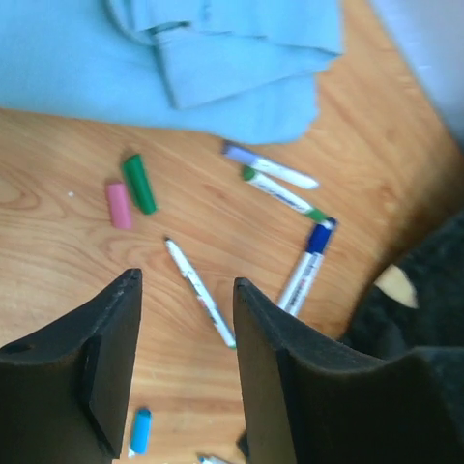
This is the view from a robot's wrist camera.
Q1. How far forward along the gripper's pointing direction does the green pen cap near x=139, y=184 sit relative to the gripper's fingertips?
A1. That'd be 0.108 m.

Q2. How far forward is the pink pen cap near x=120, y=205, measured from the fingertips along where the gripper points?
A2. It's 0.095 m.

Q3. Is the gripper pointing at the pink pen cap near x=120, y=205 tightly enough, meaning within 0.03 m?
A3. No

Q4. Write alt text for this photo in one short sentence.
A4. A black two-fingered gripper hovers over markers and loose caps on a wooden surface beside a light blue cloth.

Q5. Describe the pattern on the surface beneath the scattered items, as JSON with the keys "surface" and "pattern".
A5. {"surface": "tan wood-look surface", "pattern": "wood grain"}

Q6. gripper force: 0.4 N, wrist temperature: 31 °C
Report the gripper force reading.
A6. 0.4 N

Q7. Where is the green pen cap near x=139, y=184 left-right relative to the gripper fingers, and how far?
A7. Close to 0.034 m to the left.

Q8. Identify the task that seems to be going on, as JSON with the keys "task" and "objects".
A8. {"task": "picking up or sorting scattered items", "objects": ["markers", "marker caps"]}

